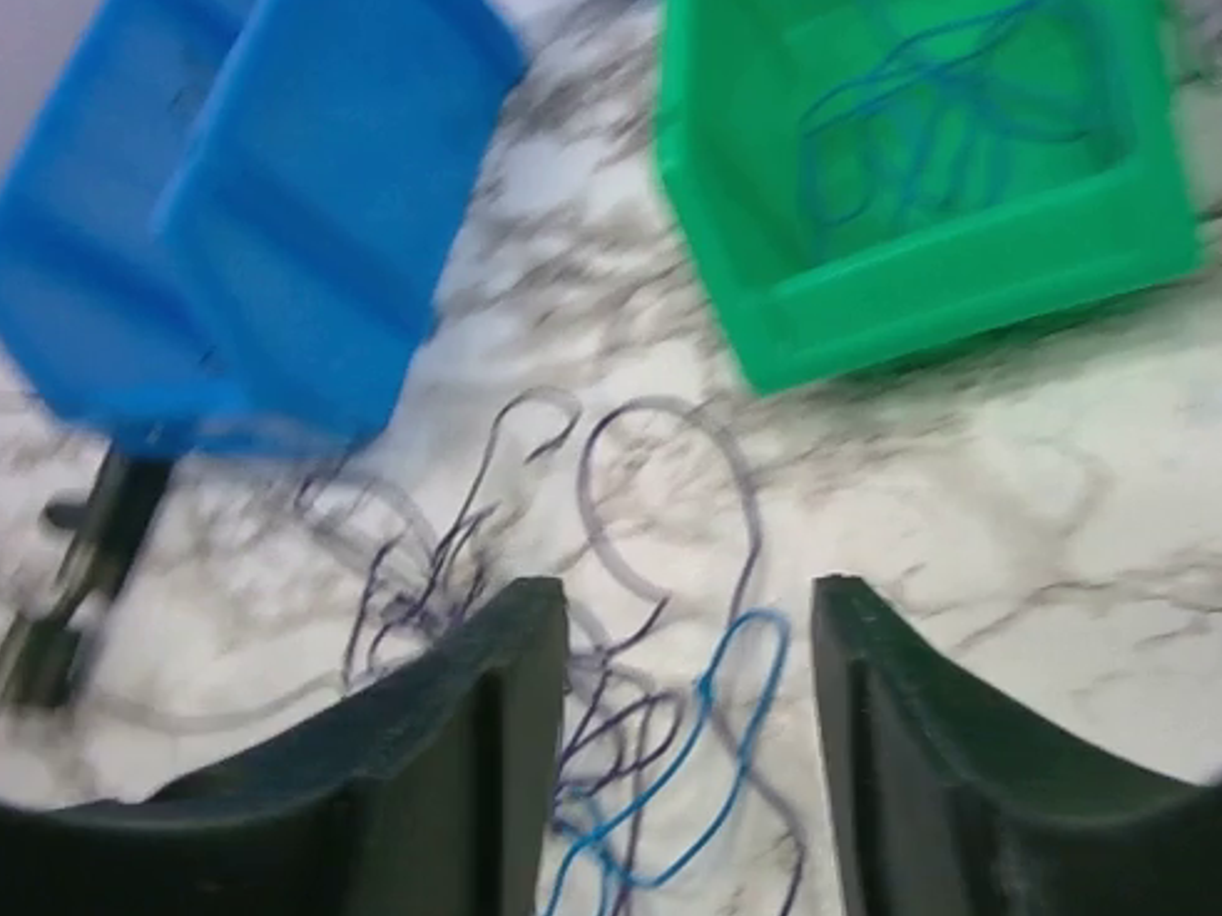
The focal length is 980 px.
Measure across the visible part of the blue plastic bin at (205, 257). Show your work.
True span ≈ 18.1 cm
Edge pixels: (71, 63), (442, 267)
Span in pixels = √((442 - 71)² + (267 - 63)²) = 423 px
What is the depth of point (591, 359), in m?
0.350
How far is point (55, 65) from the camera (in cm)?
70.6
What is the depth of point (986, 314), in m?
0.244
